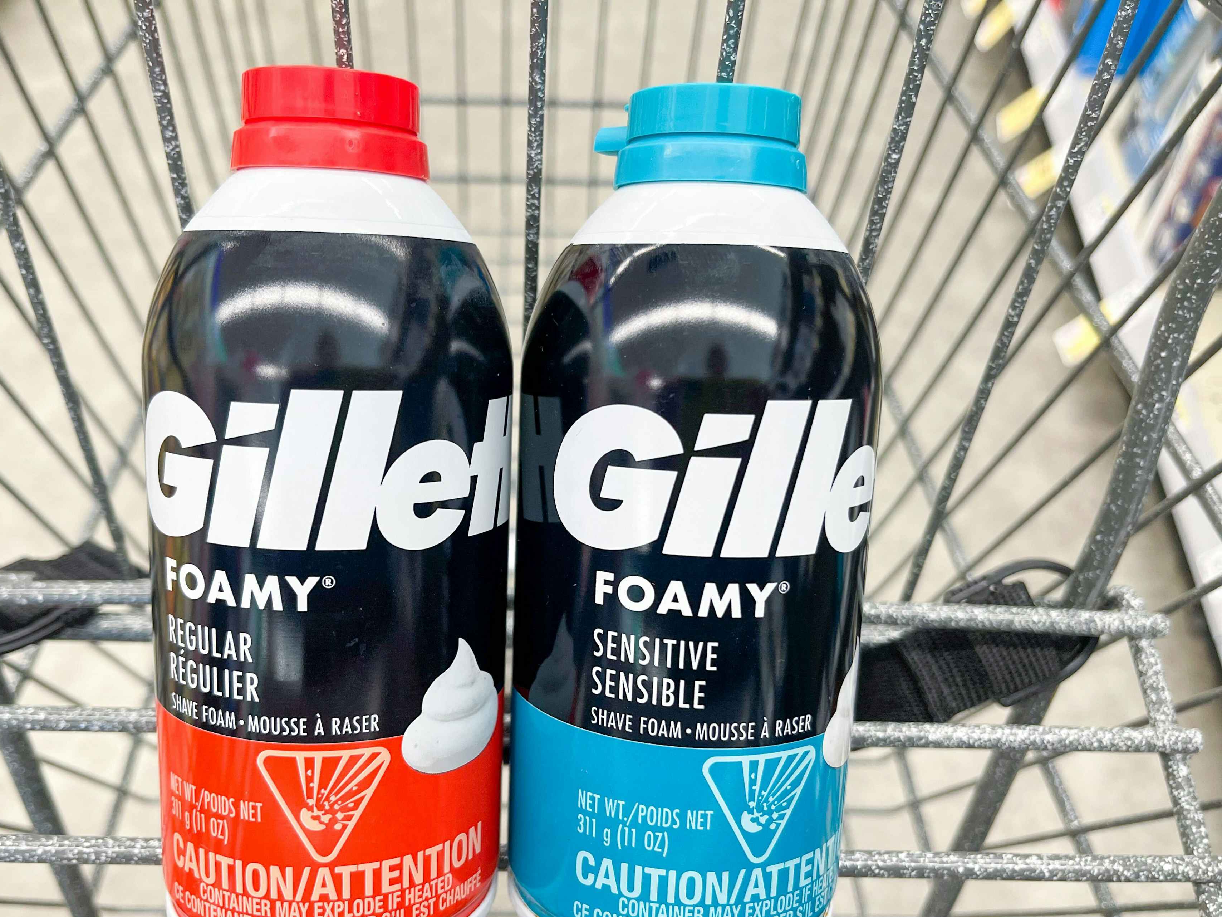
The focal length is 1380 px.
Any idea how far the blue plastic cap located at [708, 135] is from the red plastic cap located at [329, 121]? Write numbers in words.
Answer:
Seven centimetres
I need the length of the red plastic cap located at [329, 121]. Write numbers in words.
Answer:
Three centimetres
Need to know how long the blue plastic cap located at [708, 135] is before moving on. Write numbers in words.
Answer:
Four centimetres
